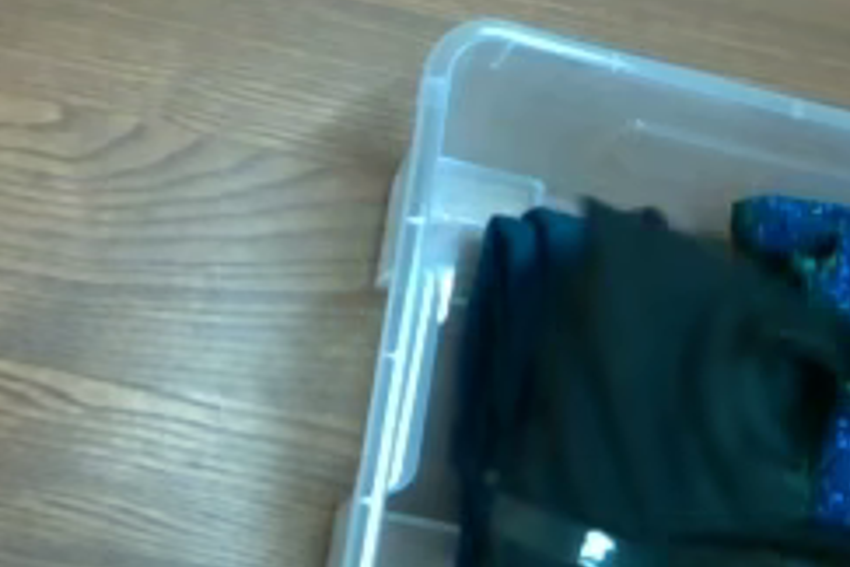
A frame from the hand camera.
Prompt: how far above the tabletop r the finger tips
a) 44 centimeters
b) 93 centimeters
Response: a

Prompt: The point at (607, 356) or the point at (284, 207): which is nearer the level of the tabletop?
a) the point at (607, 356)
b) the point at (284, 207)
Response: b

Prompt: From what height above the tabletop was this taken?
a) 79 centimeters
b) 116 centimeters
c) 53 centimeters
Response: c

